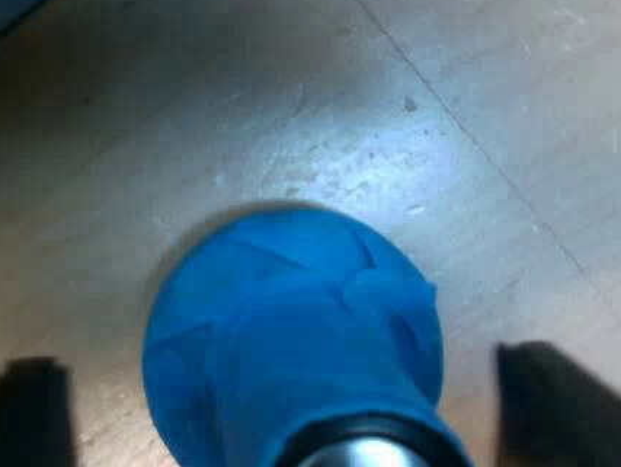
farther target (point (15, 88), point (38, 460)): Point (15, 88).
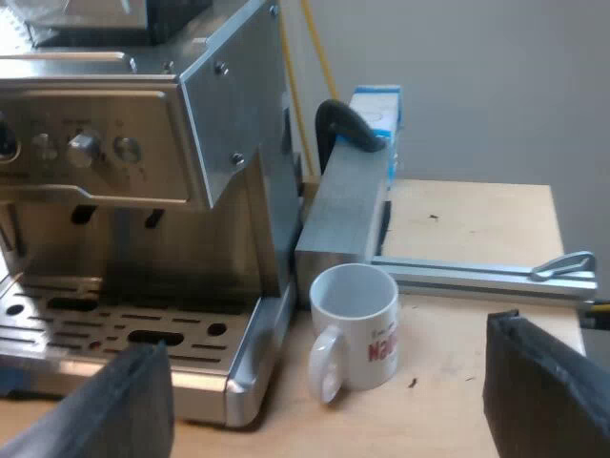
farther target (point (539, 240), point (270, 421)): Point (539, 240).
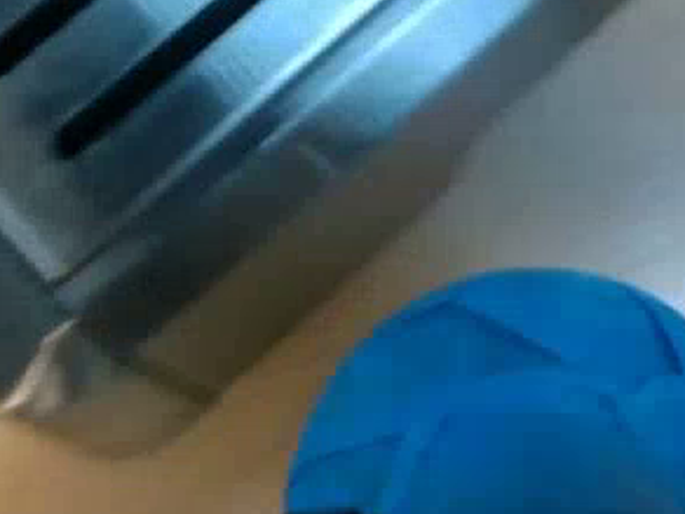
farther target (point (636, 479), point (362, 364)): Point (362, 364).
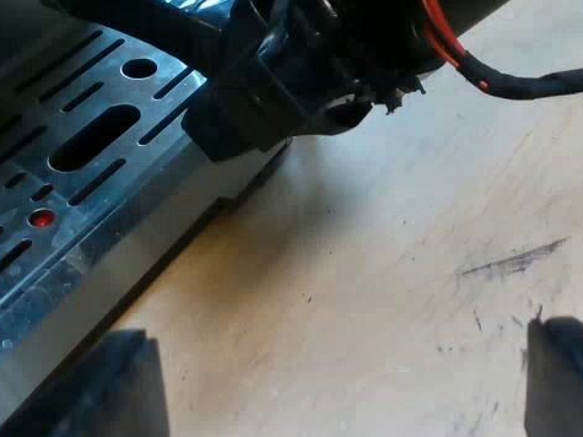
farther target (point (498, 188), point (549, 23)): Point (549, 23).
